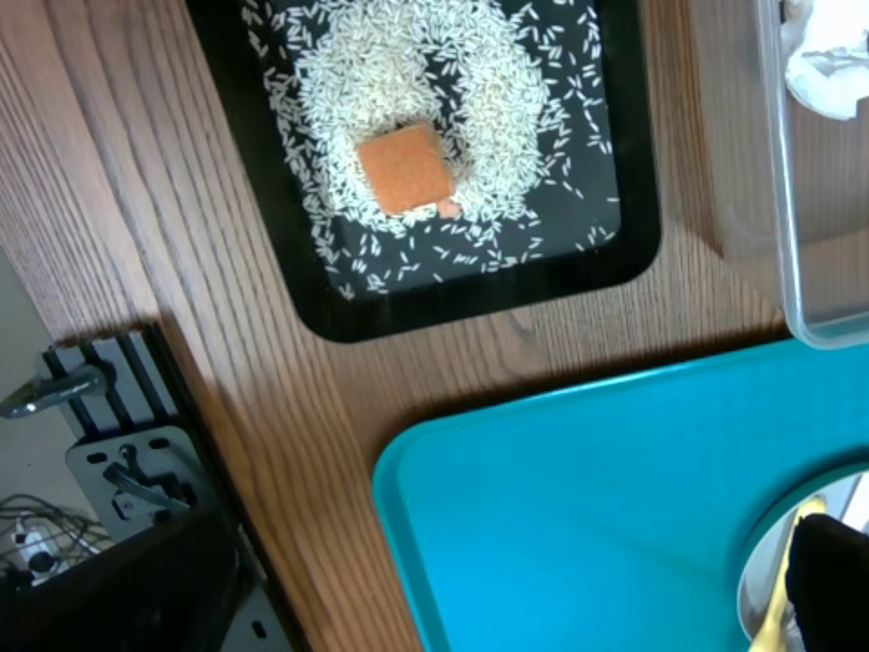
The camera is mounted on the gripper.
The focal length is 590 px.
Question: Should the teal serving tray seen at (576, 498) go down or up in the frame in order to reach the black tray seen at (368, 317)?
Answer: up

Question: Is the orange cube seen at (404, 163) narrow enough to grasp if the fingers open to 0.06 m? (Y/N)
Answer: Y

Question: Which horizontal direction in the frame leads the orange cube seen at (404, 163) to the teal serving tray seen at (576, 498)?
Answer: right

